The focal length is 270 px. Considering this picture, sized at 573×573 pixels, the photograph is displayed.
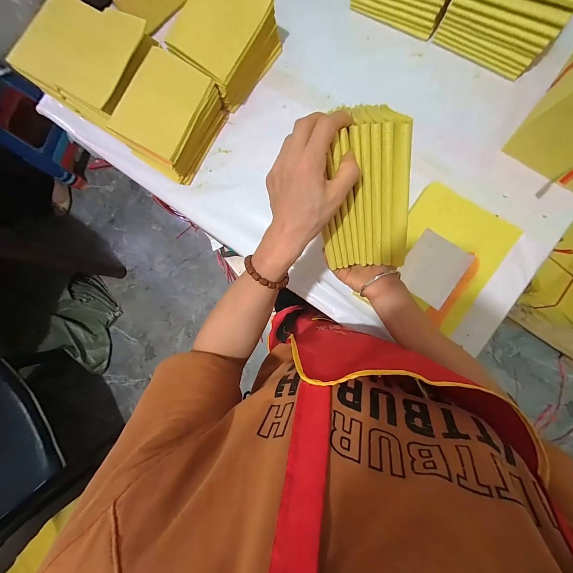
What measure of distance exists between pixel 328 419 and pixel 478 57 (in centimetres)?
64.1

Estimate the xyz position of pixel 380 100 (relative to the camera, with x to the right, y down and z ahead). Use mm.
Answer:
(194, -387, 552)

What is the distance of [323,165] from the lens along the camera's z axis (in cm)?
23.7

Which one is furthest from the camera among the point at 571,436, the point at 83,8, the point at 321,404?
the point at 571,436

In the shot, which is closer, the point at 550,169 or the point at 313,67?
the point at 550,169

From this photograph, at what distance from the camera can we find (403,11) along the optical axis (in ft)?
1.557

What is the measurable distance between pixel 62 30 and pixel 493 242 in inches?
32.41

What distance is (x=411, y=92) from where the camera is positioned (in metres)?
0.529

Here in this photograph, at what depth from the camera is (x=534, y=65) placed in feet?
1.490

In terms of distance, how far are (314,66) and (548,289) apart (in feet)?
3.824

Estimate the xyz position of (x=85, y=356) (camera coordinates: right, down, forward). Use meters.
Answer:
(-1.116, 0.388, 1.474)

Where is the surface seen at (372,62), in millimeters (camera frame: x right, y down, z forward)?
(171, -446, 529)

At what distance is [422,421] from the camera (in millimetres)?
208

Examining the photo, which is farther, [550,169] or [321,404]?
[550,169]

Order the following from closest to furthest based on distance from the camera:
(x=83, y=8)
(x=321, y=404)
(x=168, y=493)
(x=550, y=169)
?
1. (x=168, y=493)
2. (x=321, y=404)
3. (x=550, y=169)
4. (x=83, y=8)

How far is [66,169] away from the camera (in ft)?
4.938

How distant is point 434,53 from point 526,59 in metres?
0.142

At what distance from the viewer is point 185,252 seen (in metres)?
1.480

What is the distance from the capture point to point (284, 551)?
128 mm

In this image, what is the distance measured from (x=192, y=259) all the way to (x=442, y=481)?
1.486 m

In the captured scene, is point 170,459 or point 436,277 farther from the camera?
point 436,277

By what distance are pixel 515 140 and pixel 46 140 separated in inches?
75.15

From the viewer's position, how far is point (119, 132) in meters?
0.475
